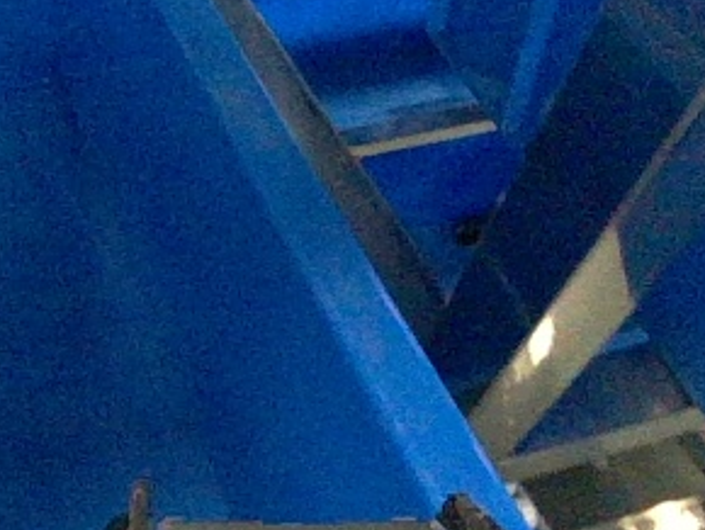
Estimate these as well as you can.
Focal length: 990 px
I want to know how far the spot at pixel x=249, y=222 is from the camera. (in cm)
approximately 28.4 centimetres
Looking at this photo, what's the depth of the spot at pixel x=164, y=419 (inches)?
approximately 16.1 inches
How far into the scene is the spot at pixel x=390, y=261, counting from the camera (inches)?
approximately 17.5 inches
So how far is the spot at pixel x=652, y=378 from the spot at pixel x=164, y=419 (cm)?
approximately 22.5 centimetres
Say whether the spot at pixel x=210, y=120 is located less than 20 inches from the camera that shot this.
yes
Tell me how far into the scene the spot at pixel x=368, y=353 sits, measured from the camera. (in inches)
approximately 9.3 inches
